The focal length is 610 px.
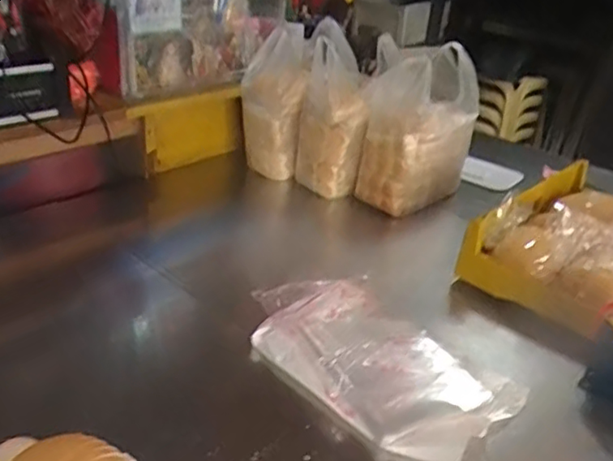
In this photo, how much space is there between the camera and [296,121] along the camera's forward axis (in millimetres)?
1314

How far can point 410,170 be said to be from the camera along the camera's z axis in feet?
3.957

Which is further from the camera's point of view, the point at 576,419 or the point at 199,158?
the point at 199,158

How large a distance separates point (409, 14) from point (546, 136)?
855 mm

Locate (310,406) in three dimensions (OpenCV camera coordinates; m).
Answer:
(0.006, 0.228, 0.791)

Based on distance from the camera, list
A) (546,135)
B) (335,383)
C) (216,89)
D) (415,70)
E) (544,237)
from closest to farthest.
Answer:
1. (335,383)
2. (544,237)
3. (415,70)
4. (216,89)
5. (546,135)

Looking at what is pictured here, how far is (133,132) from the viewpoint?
124.2 cm

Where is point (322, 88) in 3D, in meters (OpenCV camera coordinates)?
(0.032, -0.290, 1.238)

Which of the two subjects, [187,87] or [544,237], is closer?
[544,237]

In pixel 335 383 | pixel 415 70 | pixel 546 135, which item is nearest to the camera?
pixel 335 383

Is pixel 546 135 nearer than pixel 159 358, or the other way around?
pixel 159 358

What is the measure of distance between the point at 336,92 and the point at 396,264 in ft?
1.212

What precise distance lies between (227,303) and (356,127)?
0.584 metres

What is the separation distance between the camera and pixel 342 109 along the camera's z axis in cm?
121.3

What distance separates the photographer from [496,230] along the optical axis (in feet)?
3.382

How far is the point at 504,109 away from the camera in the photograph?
2322 mm

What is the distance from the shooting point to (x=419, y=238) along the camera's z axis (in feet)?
4.134

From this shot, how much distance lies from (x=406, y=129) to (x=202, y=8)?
1.783 feet

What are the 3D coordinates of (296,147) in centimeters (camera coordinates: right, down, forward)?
(-2.2, -18.1, 132.4)

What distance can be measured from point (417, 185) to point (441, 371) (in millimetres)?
474

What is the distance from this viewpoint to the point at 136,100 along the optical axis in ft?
3.919

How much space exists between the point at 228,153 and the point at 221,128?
8.6 cm

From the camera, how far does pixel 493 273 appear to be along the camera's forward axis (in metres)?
1.033
